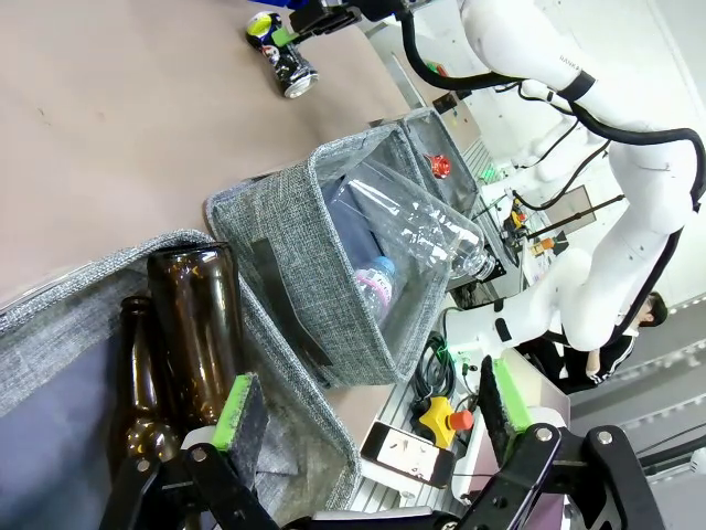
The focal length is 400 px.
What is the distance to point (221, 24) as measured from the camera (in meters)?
0.461

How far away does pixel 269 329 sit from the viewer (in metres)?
0.270

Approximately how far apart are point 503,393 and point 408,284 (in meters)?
0.422

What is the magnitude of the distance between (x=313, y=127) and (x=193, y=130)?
22.3 centimetres

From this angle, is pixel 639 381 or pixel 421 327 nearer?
pixel 421 327

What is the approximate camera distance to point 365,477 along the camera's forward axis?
22.21 inches

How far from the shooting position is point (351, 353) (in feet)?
1.123

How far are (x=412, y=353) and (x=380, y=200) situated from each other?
0.209 metres

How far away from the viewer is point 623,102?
367 millimetres

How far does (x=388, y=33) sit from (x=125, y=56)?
238.3 centimetres

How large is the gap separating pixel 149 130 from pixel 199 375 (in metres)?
0.240

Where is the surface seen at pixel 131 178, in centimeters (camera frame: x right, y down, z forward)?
(-18.6, -7.8, 29.5)

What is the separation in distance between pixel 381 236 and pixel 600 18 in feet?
9.280

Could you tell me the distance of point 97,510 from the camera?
0.186m

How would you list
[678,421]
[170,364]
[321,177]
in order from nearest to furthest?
[170,364]
[321,177]
[678,421]

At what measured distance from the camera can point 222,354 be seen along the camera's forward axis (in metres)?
0.224

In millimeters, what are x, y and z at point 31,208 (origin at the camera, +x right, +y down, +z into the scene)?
(-228, -44, 216)

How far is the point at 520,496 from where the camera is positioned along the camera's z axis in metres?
0.072

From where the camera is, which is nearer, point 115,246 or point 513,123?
point 115,246

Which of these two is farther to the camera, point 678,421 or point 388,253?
point 678,421

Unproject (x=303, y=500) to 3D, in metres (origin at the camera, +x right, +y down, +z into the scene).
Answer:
(-0.041, 0.190, 0.293)

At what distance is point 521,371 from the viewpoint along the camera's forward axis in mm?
1027

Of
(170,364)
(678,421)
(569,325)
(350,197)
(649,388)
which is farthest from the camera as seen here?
(649,388)
